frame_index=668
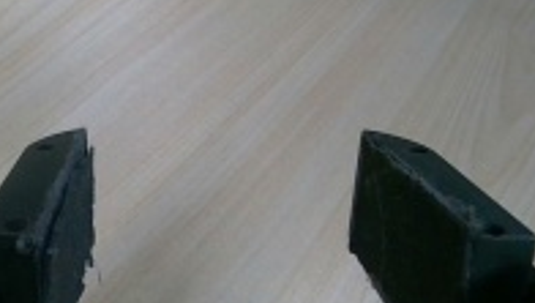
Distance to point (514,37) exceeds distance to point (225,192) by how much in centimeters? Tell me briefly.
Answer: Just about 10.2 cm.
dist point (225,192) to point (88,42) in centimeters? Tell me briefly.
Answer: Roughly 6.8 cm.
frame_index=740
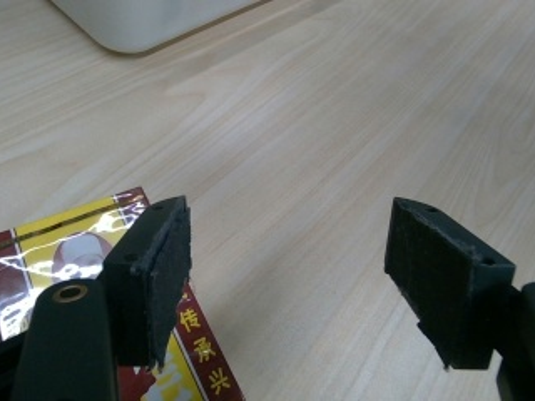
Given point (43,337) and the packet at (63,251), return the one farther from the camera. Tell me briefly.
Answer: The packet at (63,251), by depth.
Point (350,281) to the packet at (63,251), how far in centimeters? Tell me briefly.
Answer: roughly 12.4 cm
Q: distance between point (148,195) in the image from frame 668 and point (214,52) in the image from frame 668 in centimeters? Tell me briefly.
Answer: Estimated: 6.4 cm.
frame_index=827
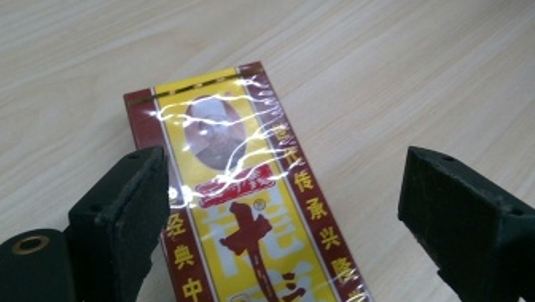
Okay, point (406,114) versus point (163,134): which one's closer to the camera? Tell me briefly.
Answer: Looks like point (163,134).
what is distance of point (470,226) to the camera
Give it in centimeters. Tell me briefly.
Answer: Depth: 7.4 cm.
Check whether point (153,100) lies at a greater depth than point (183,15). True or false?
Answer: false
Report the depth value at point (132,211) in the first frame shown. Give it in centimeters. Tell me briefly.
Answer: About 16.9 cm.
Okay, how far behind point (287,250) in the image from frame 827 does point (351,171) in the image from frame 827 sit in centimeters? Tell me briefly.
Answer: Around 4.4 cm deeper.
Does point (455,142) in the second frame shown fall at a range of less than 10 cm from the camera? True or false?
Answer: false
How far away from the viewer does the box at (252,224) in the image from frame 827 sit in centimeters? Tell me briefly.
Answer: Looks like 11.8 cm.
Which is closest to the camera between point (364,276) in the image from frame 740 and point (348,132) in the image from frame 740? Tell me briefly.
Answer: Point (364,276) in the image from frame 740, I think.
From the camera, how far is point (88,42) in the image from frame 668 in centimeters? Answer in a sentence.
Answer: It's roughly 19.3 cm from the lens.
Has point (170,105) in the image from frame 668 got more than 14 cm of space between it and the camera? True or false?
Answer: true
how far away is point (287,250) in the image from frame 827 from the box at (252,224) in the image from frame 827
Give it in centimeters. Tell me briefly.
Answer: About 1.4 cm, straight-line.
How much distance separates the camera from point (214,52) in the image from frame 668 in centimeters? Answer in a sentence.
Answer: That's 21.2 cm.
